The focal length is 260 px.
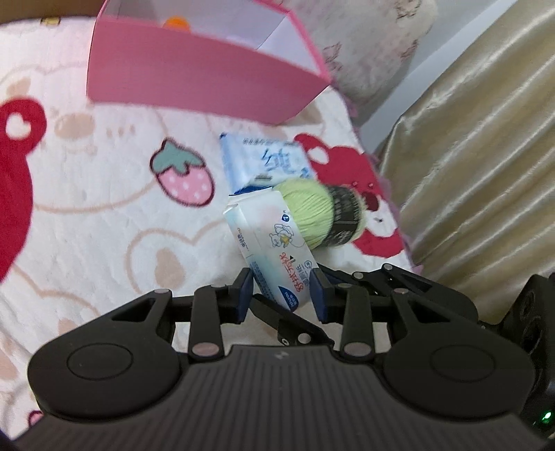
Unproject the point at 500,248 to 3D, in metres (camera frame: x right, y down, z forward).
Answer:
(0.583, 0.089, 0.498)

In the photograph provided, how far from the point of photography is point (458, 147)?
61.5cm

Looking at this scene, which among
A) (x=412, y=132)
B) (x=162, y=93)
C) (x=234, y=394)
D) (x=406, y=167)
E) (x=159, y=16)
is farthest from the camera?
(x=406, y=167)

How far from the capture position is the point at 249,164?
289 mm

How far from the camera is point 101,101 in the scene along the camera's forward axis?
0.706ft

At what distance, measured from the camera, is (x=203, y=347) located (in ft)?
0.200

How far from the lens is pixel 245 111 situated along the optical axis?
0.318m

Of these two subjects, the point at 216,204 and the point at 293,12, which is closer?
the point at 216,204

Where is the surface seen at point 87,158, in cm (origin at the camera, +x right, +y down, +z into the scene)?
(-18.4, -5.4, 19.5)

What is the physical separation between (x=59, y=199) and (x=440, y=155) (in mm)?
851

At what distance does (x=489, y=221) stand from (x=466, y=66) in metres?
0.433

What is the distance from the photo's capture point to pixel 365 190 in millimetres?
422

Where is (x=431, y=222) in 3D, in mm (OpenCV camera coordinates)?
(461, 23, 694)

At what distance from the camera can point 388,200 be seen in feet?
1.518

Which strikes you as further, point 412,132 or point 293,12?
point 412,132

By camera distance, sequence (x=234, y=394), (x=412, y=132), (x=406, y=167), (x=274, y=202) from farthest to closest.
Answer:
(x=406, y=167), (x=412, y=132), (x=274, y=202), (x=234, y=394)

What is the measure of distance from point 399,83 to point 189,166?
0.913 m

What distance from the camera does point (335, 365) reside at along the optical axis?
0.055 m

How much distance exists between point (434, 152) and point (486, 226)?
0.268 meters

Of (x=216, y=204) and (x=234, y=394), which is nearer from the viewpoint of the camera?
(x=234, y=394)

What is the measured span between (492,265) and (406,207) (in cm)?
34.6

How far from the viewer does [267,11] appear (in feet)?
1.125

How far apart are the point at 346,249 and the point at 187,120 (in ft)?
0.866
